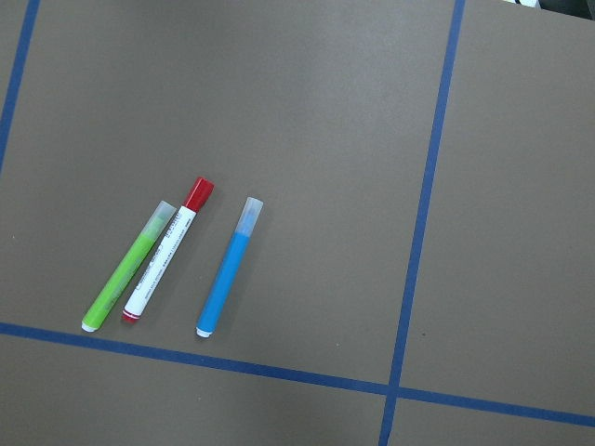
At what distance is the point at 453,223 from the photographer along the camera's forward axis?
1.373ft

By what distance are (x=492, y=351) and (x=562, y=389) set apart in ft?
0.265

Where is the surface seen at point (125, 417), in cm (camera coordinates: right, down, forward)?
(-15.5, 17.8, 38.7)

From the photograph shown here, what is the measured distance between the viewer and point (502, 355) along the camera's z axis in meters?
0.415

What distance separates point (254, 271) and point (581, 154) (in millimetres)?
348

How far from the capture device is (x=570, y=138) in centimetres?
43.2

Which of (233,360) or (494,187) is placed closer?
(233,360)

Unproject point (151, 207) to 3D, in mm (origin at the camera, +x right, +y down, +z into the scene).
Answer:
(-137, -13, 400)

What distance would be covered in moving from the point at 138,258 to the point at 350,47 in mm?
284

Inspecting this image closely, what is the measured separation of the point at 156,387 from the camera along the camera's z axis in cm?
39.1

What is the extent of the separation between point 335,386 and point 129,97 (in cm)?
33.3

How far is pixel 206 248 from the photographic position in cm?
40.1

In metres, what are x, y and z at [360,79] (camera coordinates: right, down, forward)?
(0.061, -0.139, 0.420)

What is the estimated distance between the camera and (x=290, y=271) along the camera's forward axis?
405mm

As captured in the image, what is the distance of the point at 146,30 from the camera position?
0.408 metres

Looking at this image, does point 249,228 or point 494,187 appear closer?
point 249,228

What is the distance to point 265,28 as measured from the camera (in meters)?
0.416

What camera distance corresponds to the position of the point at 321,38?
0.419 m

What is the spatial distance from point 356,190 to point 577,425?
31.6 centimetres

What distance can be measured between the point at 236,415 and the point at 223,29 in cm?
36.5
